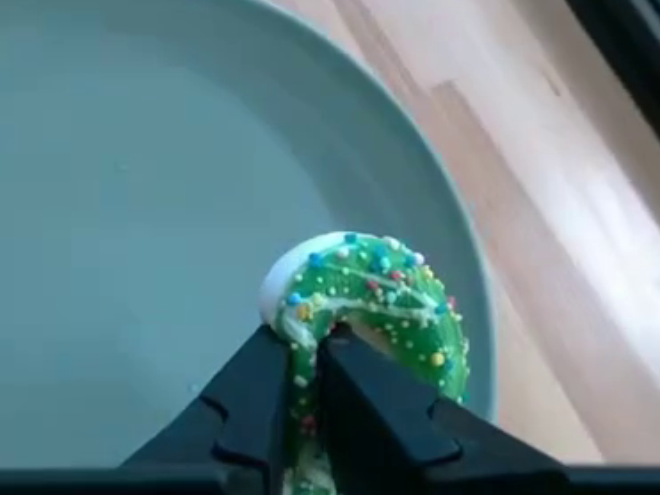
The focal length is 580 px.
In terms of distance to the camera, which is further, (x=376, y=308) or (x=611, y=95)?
(x=611, y=95)

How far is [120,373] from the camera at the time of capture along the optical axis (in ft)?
0.467

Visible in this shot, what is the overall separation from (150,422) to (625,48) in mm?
226

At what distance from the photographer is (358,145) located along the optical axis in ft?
0.596

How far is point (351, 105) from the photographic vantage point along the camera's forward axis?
0.597 ft

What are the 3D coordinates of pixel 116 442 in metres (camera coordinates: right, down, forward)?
(-0.053, 0.049, 0.138)

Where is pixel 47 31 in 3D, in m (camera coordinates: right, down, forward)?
(-0.080, -0.061, 0.153)

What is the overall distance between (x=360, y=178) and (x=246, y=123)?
0.128 feet

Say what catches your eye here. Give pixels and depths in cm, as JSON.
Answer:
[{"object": "tiny green-iced donut", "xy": [379, 321], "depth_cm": 10.6}]

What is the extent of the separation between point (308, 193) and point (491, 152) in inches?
2.89

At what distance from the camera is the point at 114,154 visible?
15.7 cm

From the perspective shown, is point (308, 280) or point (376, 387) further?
point (308, 280)

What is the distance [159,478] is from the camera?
3.4cm

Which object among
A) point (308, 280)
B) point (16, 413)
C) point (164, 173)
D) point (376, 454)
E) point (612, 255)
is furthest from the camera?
point (612, 255)

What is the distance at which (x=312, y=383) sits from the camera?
0.316 feet

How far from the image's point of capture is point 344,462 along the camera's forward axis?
0.085 meters

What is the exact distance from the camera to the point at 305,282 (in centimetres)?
10.4

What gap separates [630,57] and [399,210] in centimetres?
13.1
